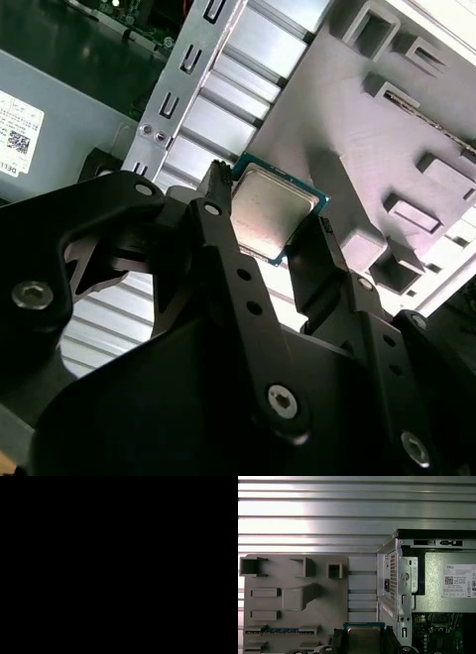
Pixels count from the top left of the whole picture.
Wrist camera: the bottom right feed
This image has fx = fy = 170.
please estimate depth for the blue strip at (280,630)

approximately 344 millimeters

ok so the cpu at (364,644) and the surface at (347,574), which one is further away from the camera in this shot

the surface at (347,574)

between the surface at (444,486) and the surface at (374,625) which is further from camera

the surface at (444,486)

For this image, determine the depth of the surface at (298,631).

approximately 342 millimeters

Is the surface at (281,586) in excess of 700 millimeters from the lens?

no

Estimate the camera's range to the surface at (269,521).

approximately 374 millimeters

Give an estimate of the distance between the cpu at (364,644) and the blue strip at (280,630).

approximately 264 millimeters

